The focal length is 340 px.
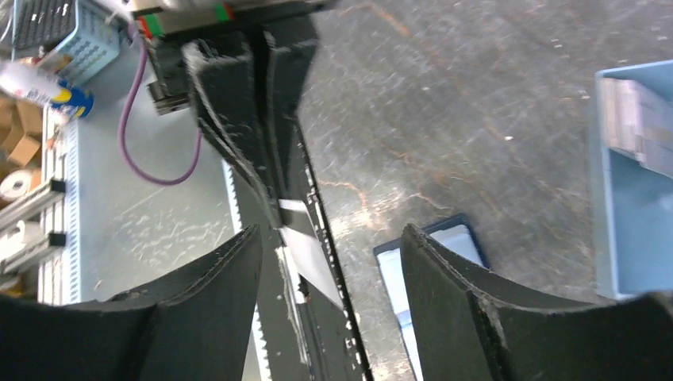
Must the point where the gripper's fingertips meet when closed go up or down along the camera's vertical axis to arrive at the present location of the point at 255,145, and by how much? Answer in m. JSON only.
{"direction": "up", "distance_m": 0.040}

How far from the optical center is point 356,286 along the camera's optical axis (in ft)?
1.23

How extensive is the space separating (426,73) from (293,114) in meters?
0.28

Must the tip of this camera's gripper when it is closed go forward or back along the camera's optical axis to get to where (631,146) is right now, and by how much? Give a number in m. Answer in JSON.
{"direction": "forward", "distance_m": 0.086}

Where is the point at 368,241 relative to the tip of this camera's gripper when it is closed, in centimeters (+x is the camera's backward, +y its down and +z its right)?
(-23.2, 3.9, 3.9)

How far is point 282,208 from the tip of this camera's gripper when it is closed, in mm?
59

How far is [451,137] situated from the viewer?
36.6cm

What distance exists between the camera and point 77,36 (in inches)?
23.95

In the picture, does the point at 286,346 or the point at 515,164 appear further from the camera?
the point at 286,346

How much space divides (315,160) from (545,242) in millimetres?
263

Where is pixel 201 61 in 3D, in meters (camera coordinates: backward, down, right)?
(-0.119, -0.046, -0.047)

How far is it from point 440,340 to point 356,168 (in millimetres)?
319

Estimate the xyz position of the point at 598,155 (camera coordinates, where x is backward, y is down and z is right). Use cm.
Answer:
(-30.6, -3.2, 23.7)

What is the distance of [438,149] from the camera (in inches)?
14.52

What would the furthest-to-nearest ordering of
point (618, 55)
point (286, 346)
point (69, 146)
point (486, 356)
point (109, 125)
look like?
point (69, 146)
point (109, 125)
point (286, 346)
point (618, 55)
point (486, 356)

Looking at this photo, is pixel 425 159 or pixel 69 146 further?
pixel 69 146

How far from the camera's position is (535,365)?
0.183ft

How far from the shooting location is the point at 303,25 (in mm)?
133

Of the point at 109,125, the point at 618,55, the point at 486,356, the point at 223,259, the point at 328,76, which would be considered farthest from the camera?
the point at 109,125

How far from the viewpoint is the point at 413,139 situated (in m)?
0.38

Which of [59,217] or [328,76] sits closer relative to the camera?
[328,76]

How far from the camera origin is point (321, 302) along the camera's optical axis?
0.39 m

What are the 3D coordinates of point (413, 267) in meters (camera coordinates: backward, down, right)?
(-0.123, 0.027, 0.028)

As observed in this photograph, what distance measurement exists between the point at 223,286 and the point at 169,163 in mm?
512

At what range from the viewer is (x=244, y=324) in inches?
4.67

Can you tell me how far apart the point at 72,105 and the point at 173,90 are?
0.67 meters

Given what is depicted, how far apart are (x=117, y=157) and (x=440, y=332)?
67.2 cm
